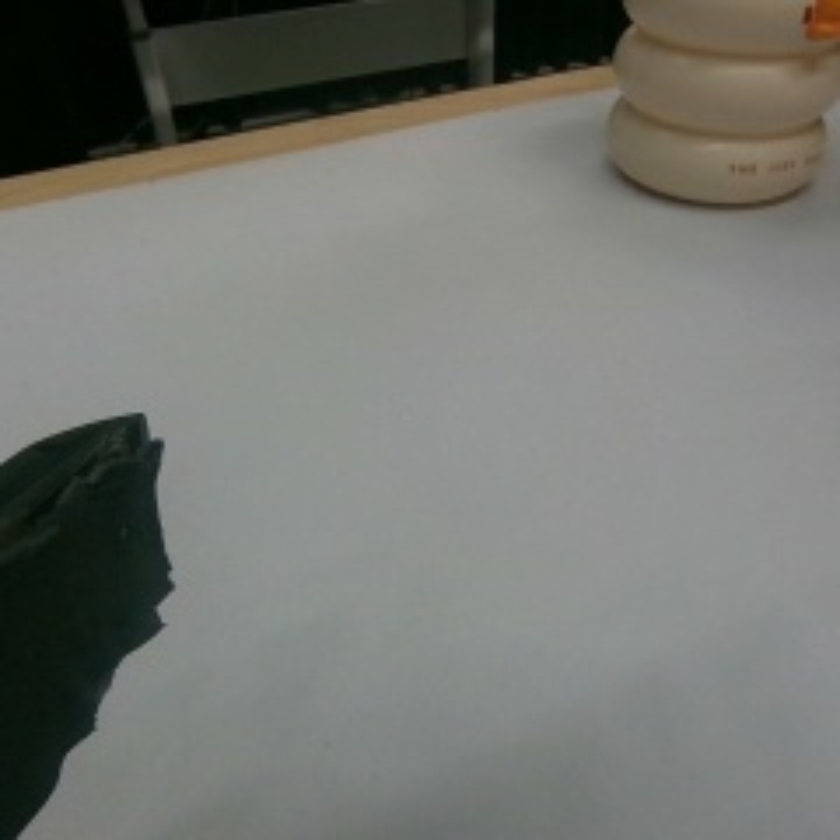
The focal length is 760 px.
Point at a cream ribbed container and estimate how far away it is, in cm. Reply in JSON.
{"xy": [733, 64], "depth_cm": 30.9}
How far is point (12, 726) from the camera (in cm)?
6.2
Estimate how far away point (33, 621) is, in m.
0.06
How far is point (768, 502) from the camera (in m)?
0.21
